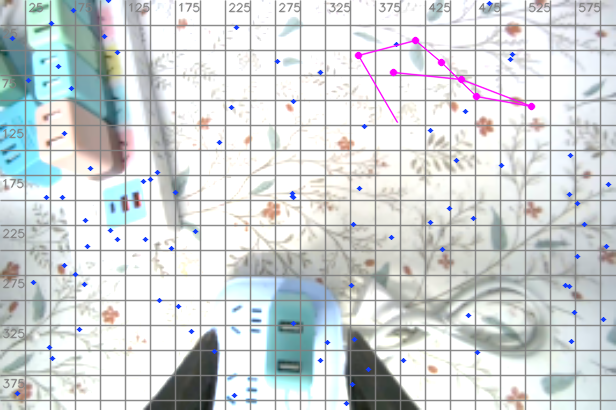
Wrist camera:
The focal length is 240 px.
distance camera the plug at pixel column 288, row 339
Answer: About 13 centimetres
